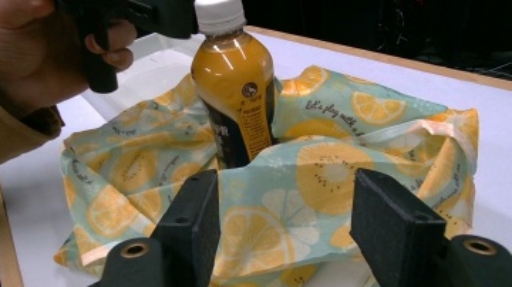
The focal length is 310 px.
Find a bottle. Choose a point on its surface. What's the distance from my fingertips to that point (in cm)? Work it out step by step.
Where the fingertips would meet: at (284, 188), depth: about 11.2 cm
Bottle: at (232, 66), depth: about 20.3 cm
Ahead = object depth - fingertip depth = 20.3 - 11.2 = 9.1 cm
Right of the fingertips: about -2.7 cm
Down from the fingertips: about -7.5 cm
Straight-line distance = sqrt(ahead^2 + right^2 + down^2) = sqrt(9.1^2 + (-2.7)^2 + (-7.5)^2) = 12.1 cm
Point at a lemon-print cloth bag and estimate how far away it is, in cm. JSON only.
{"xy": [352, 125], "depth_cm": 20.7}
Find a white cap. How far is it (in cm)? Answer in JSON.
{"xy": [212, 16], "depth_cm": 19.3}
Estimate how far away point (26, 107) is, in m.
0.267
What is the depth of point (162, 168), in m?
0.301
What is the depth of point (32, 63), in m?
0.243
